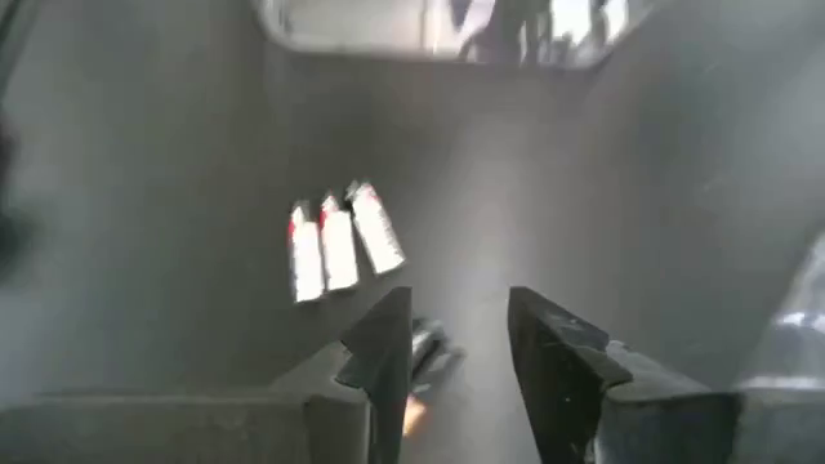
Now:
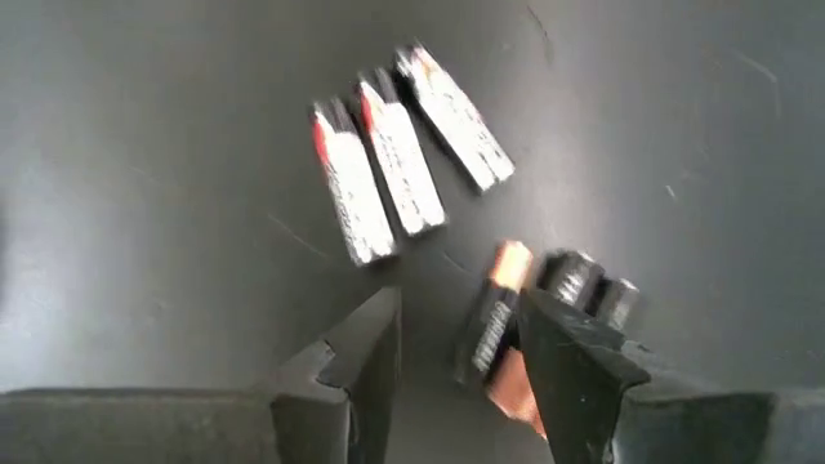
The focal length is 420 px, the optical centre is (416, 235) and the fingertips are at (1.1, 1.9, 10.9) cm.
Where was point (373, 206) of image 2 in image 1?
[314, 270]
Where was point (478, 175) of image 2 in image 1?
[380, 263]
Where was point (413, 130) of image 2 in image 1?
[350, 229]
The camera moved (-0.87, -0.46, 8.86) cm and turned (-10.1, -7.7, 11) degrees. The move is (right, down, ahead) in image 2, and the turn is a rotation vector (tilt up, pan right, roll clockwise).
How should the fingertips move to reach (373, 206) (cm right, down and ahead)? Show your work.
In image 1: (314, 270)
Lens distortion: small
Corrected for the turn = (314, 270) rotated by (10.1, 7.7, -11) degrees = (373, 209)
Disparity in y = 209 - 206 = 3 px, too small to triangulate
Depth ~ 12.7 cm
Right of the camera = (x - centre x) * depth / focal length = (373 - 416) * 12.7 / 420 = -1.3 cm
Down from the camera = (y - centre y) * depth / focal length = (206 - 235) * 12.7 / 420 = -0.9 cm
Offset = (right, down, depth) - fingertips = (-1.3, -0.9, 12.7) - (1.1, 1.9, 10.9) = (-2.4, -2.8, 1.8) cm
Is that point where the fingertips would close? no
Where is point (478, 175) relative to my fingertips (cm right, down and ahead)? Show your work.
In image 1: (380, 263)
Lens distortion: small
Corrected for the turn = (380, 263) rotated by (10.1, 7.7, -11) degrees = (435, 190)
Disparity in x = 435 - 478 = -43 px
Pixels from centre = 435 - 416 = 19 px
Depth = (focal length * move right - pixels from centre * move ahead) / disparity = (420 * (-0.87) - 19 * 8.86) / (-43) = (-365.4 - 168.34) / (-43) = -533.74 / (-43) = 12.4 cm
Right of the camera = (x - centre x) * depth / focal length = (478 - 416) * 12.4 / 420 = 1.8 cm
Down from the camera = (y - centre y) * depth / focal length = (175 - 235) * 12.4 / 420 = -1.8 cm
Offset = (right, down, depth) - fingertips = (1.8, -1.8, 12.4) - (1.1, 1.9, 10.9) = (0.7, -3.7, 1.5) cm
Is that point where the fingertips would close? no
